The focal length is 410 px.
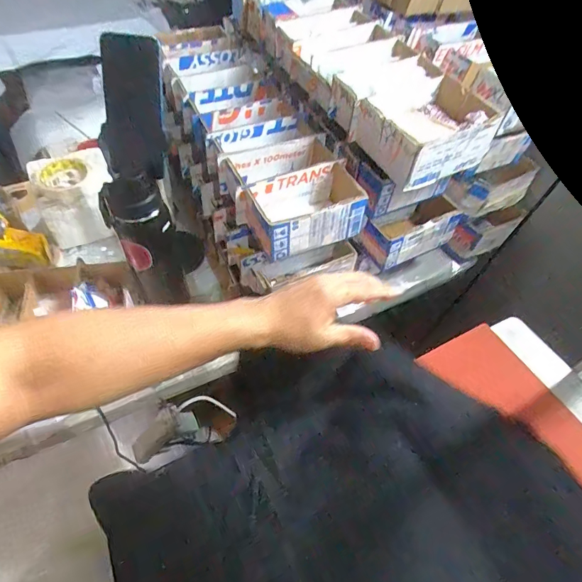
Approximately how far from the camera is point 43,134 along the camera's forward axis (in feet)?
4.209

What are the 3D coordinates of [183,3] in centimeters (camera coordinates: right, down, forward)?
(-39.5, -105.7, 150.2)

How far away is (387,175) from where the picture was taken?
605mm

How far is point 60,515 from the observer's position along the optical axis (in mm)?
928

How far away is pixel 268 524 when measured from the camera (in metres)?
0.410

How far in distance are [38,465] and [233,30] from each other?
107.2cm

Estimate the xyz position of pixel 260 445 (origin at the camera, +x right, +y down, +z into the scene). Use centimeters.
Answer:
(-3.6, 17.9, 47.5)

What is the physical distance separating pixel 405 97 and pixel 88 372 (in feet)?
1.971

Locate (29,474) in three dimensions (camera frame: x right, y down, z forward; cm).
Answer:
(-60.0, 42.1, 93.7)

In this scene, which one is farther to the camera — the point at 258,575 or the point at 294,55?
the point at 294,55

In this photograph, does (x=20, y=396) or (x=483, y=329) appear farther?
(x=483, y=329)

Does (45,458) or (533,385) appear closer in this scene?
(533,385)

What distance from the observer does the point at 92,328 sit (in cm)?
33.2

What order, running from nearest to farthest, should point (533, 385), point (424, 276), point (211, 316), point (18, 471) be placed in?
point (211, 316) → point (533, 385) → point (424, 276) → point (18, 471)

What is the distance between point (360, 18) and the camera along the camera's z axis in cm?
78.0

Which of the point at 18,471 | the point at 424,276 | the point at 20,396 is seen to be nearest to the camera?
the point at 20,396

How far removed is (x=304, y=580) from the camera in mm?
412

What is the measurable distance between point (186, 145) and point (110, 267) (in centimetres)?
26.9

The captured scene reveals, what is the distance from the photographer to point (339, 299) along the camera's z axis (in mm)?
419

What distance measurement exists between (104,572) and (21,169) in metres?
1.216

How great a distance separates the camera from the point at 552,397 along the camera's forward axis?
50.9cm

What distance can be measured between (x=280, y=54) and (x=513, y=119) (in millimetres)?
414

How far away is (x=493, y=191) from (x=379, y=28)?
36.2 cm
